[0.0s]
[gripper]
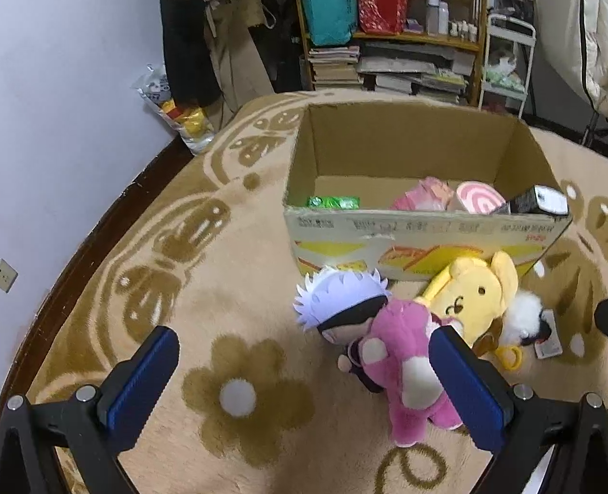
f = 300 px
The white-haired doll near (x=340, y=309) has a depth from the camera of 23 cm.
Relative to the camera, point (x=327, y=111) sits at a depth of 29 cm.
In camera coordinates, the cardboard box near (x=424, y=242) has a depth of 22 cm.
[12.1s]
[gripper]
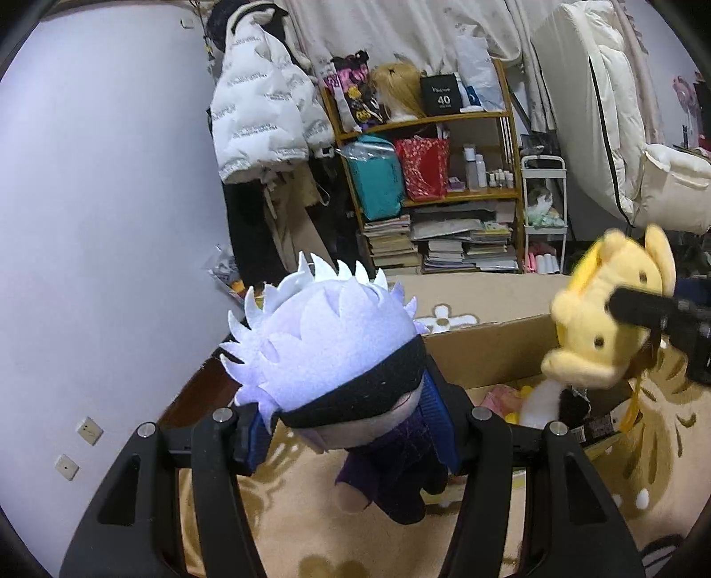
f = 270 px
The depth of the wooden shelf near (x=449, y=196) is 100 cm.
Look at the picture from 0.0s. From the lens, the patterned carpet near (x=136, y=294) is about 32 cm away.
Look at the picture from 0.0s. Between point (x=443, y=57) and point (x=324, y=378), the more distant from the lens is point (x=443, y=57).
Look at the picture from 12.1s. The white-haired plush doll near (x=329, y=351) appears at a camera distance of 8 cm.
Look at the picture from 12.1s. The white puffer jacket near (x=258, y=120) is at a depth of 68 cm.
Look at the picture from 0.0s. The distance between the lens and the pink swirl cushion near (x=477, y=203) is 25 cm.
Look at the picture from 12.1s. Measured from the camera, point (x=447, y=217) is 110 cm away.
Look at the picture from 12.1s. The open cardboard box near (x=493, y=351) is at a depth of 26 cm.
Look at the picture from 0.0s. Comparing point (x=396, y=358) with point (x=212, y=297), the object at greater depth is point (x=212, y=297).
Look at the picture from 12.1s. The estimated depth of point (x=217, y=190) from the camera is 110 cm.
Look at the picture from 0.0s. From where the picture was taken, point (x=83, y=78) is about 71 cm away.
